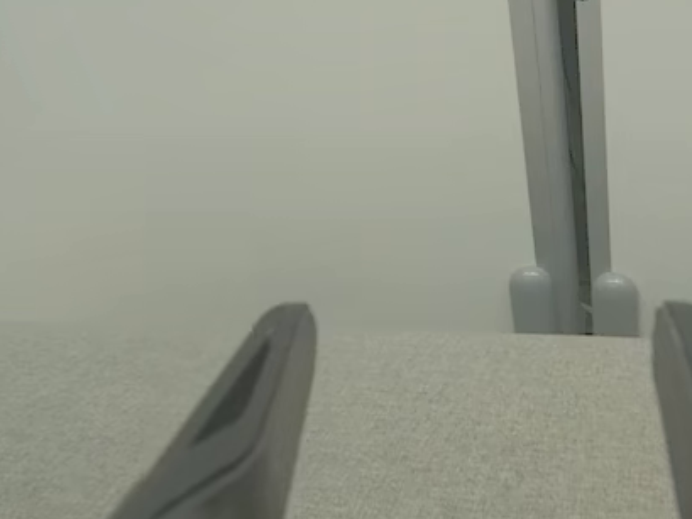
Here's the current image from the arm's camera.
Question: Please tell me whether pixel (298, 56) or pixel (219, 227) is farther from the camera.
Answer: It's pixel (219, 227).

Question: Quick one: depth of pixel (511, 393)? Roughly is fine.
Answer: I'd say 36 centimetres.

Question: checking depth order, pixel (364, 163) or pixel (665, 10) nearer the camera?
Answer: Pretty sure it's pixel (665, 10).

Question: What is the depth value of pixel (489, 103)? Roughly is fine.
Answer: It's roughly 68 centimetres from the lens.

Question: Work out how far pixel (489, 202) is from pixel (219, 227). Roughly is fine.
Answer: My estimate is 28 centimetres.

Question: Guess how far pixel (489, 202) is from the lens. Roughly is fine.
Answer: I'd say 72 centimetres.

